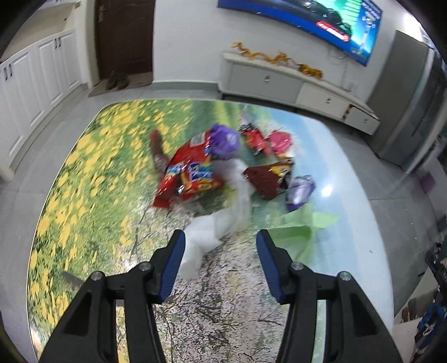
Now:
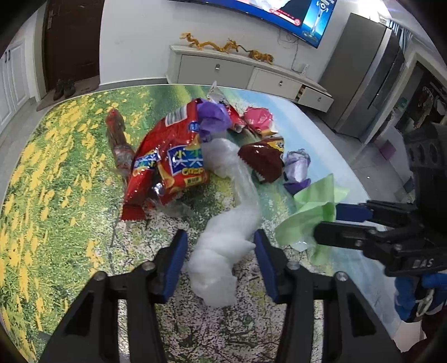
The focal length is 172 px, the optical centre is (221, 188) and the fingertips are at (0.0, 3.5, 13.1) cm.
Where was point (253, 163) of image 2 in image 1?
[255, 182]
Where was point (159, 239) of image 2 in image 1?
[174, 225]
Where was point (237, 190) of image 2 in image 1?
[236, 201]
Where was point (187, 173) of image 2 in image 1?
[201, 181]
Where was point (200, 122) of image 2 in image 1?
[213, 146]
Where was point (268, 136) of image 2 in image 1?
[283, 160]
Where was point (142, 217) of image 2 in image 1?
[166, 207]
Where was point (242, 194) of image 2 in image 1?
[236, 205]
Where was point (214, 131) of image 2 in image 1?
[223, 153]
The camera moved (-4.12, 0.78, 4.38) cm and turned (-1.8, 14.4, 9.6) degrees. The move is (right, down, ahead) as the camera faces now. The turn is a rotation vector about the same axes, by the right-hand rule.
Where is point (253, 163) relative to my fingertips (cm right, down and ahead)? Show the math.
In image 1: (255, 182)
Lens distortion: small
With the camera's turn undone = (255, 182) rotated by (1.8, -14.4, -9.6) degrees = (210, 175)
Disparity in x = 210 − 253 = -43 px
Pixels from centre = 210 − 221 = -11 px
Depth = (focal length × move right − pixels from centre × move ahead) / disparity = (172 × (-4.12) − (-11) × 4.38) / (-43) = (-708.64 − (-48.18)) / (-43) = -660.46 / (-43) = 15.4 cm
Right of the camera = (x − centre x) × depth / focal length = (253 − 221) × 15.4 / 172 = 2.9 cm
Down from the camera = (y − centre y) × depth / focal length = (163 − 188) × 15.4 / 172 = -2.2 cm
Offset = (right, down, depth) − fingertips = (2.9, -2.2, 15.4) − (0.0, 3.5, 13.1) = (2.9, -5.7, 2.3) cm
Between the fingers? no
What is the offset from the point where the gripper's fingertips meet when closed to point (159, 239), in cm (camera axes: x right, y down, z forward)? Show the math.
In image 1: (174, 225)
Lens distortion: too large to triangulate
Depth by eye ≈ 12.3 cm
Right of the camera ≈ -4.8 cm
Down from the camera ≈ 4.0 cm
Offset = (right, down, depth) − fingertips = (-4.8, 4.0, 12.3) − (0.0, 3.5, 13.1) = (-4.8, 0.5, -0.8) cm
Between the fingers? maybe
